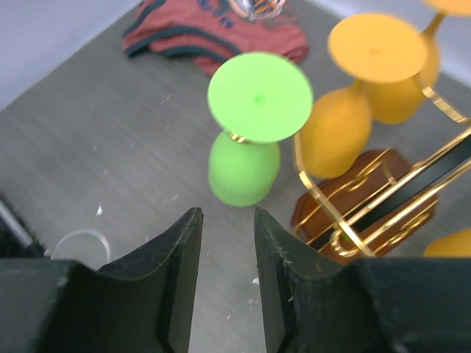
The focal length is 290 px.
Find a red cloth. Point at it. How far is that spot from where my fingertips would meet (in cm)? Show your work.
Where the fingertips would meet: pixel (227, 214), depth ≈ 14.9 cm
Red cloth: pixel (204, 29), depth ≈ 55.0 cm
Ahead = object depth - fingertip depth = 55.0 - 14.9 = 40.1 cm
Right of the fingertips ≈ -4.9 cm
Down from the fingertips ≈ -30.7 cm
Straight-line distance = √(ahead² + right² + down²) = √(40.1² + (-4.9)² + (-30.7)²) = 50.7 cm
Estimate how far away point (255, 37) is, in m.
0.56
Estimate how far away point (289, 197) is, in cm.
46.6
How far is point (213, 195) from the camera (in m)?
0.48
